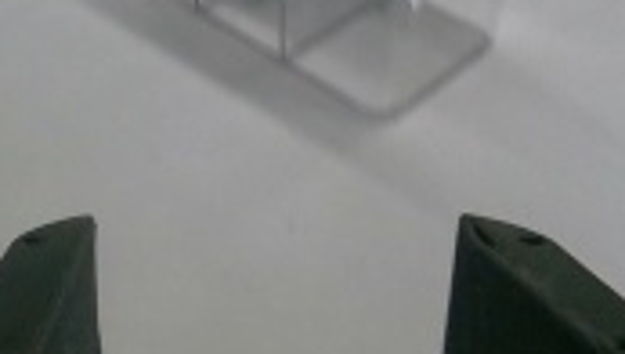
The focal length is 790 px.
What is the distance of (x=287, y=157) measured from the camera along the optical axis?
0.234 meters

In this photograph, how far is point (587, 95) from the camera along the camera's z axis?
25.8 cm

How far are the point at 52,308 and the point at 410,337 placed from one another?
0.428 ft

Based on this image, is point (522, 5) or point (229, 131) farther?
point (522, 5)

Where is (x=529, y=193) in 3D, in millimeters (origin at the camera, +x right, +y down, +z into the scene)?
(59, 5, 228)

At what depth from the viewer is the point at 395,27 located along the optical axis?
0.228 m

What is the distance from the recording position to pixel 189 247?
20.9cm

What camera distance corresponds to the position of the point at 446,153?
238 mm

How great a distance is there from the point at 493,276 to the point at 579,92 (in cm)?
18.2

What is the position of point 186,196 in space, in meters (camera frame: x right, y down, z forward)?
(-0.036, 0.006, 0.221)

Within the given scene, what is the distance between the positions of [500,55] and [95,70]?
13.3cm

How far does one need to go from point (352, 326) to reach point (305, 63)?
9.9 centimetres

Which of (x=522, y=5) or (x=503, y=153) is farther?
(x=522, y=5)

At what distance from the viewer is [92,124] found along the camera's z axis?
0.240 m

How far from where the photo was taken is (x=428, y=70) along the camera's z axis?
0.250m

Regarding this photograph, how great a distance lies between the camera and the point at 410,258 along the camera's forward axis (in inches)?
8.30

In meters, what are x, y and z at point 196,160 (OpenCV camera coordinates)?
(-0.035, -0.005, 0.231)

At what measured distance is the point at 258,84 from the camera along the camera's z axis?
0.256 m

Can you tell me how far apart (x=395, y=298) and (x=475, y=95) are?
3.25 inches

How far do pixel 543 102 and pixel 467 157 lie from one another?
35 millimetres
